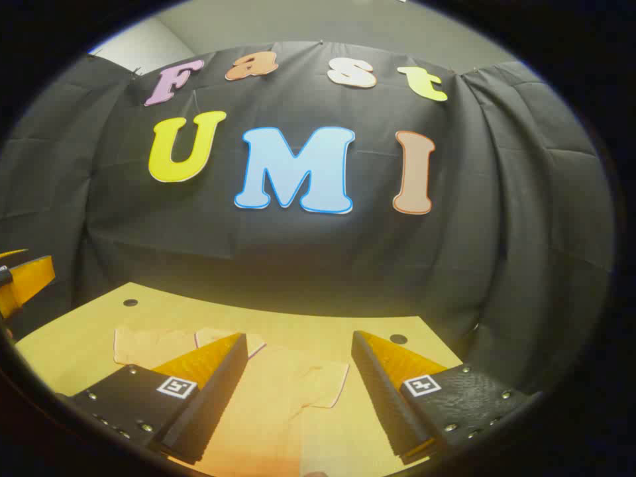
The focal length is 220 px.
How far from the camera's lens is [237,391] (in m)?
0.24

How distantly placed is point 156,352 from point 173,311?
0.18m

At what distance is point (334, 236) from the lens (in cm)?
61.5

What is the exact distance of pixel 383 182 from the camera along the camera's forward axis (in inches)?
23.16

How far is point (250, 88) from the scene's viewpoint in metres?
0.55

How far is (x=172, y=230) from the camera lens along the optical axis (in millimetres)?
598

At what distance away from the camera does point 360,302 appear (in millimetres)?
645

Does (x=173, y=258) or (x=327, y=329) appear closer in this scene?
(x=327, y=329)

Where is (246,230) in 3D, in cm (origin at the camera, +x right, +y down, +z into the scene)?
(-21.5, -2.9, 61.1)

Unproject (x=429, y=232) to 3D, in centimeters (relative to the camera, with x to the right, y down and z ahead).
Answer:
(34.8, -2.2, 59.5)

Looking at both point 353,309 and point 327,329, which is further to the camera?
point 353,309

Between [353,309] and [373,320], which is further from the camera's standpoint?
[353,309]

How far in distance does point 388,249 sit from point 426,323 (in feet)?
1.06

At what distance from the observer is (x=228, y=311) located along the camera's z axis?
50.2 centimetres

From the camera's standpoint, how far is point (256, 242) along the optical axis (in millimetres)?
616

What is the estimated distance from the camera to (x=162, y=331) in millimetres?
343

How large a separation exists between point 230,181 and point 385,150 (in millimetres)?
487

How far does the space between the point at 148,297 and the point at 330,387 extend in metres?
0.57

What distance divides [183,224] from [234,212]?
0.644 ft

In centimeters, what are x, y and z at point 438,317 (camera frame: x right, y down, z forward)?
(40.5, 28.6, 57.3)

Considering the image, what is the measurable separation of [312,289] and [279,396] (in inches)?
15.99
